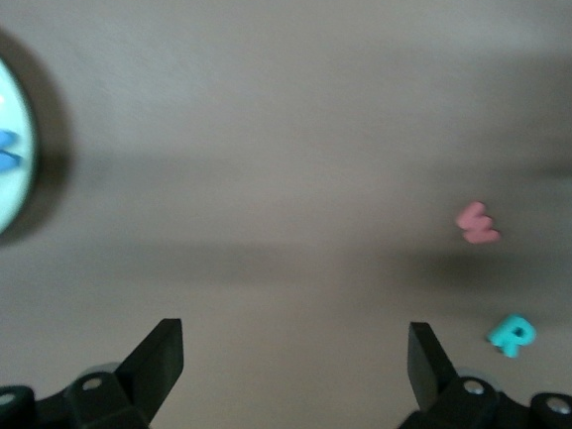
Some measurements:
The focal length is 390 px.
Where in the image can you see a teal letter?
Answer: (513, 333)
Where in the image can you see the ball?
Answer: no ball visible
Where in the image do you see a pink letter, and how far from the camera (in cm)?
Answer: (478, 224), 32.0 centimeters
